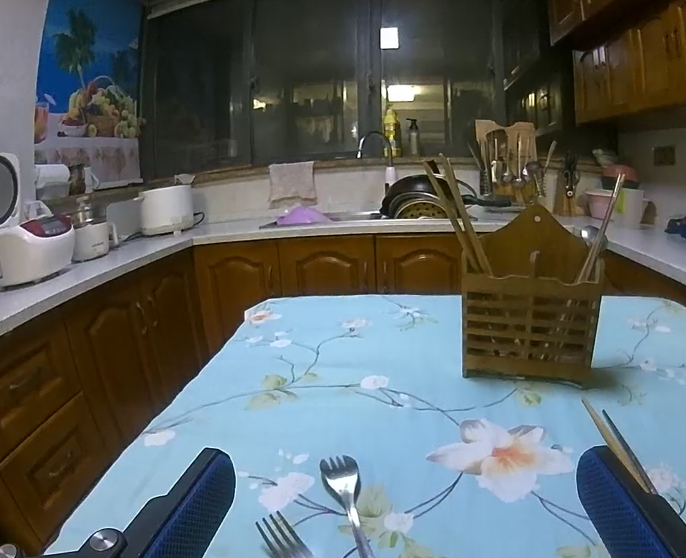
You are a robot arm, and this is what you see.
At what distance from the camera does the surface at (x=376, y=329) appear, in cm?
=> 58.2
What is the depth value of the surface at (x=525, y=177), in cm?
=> 161.4
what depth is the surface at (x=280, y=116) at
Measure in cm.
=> 205.9
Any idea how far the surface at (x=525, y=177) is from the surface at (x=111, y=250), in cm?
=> 168.4
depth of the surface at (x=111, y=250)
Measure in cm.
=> 141.9
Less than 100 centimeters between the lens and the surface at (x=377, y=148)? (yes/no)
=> No.
